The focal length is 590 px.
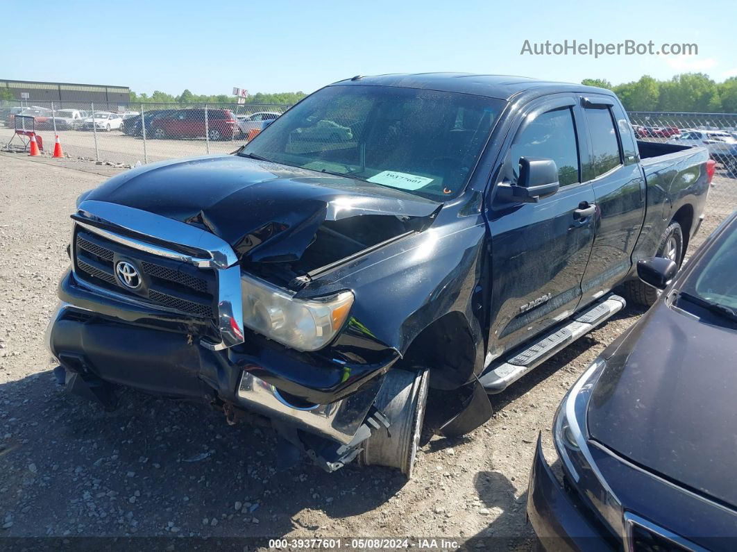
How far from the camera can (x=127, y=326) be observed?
2.63 m

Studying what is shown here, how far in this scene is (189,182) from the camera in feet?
8.99

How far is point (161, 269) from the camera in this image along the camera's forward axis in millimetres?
2451

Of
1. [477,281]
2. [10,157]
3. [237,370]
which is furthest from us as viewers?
[10,157]

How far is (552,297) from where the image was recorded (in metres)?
3.79

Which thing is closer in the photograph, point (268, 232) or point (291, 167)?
point (268, 232)

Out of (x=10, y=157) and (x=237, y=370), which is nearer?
(x=237, y=370)

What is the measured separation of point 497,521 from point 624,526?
1.12 meters

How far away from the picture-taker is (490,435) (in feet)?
11.7

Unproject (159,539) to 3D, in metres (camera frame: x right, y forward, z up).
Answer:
(-0.92, 2.61, -1.16)

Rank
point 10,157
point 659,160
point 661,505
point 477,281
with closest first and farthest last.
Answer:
point 661,505 → point 477,281 → point 659,160 → point 10,157

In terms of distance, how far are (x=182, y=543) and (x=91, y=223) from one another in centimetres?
148

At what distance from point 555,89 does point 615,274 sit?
5.25ft

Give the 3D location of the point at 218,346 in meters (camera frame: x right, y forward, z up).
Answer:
(-0.60, 2.36, -0.28)

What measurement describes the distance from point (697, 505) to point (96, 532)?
7.88ft

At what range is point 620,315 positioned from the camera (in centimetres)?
572

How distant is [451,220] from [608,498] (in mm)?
1475

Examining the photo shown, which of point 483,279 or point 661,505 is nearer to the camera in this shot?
point 661,505

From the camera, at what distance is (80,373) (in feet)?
9.48

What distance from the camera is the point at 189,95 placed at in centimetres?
7825

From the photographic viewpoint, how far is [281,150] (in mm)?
3871

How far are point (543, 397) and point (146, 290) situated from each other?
2.75 meters

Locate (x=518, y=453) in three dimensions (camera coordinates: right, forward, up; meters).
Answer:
(0.86, 3.40, -1.02)
